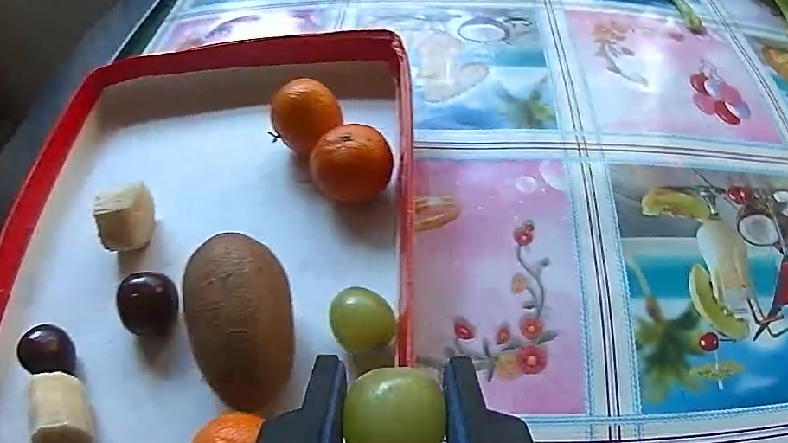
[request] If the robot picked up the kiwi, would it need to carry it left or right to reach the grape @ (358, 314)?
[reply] right
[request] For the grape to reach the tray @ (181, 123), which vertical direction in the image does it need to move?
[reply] up
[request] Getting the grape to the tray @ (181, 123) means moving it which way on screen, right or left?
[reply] left
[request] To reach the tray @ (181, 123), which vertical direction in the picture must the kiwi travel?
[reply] up
